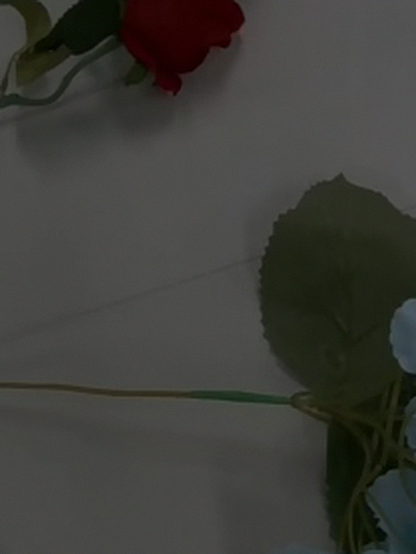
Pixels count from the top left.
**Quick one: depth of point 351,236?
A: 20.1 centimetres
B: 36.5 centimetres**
B

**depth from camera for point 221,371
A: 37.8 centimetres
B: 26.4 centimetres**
A

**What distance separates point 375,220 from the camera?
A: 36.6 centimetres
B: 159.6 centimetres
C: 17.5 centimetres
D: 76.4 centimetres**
A

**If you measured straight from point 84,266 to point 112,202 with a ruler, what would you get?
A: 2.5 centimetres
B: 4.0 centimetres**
B

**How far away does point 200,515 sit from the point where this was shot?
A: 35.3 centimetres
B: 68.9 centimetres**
A

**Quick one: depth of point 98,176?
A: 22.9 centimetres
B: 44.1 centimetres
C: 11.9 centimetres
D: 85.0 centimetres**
B

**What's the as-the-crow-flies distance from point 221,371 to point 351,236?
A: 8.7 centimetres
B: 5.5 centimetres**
A

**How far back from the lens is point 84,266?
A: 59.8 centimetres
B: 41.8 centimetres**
B

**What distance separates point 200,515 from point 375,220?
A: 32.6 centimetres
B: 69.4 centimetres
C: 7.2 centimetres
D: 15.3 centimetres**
D

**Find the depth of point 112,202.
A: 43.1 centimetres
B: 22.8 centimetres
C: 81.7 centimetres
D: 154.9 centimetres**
A

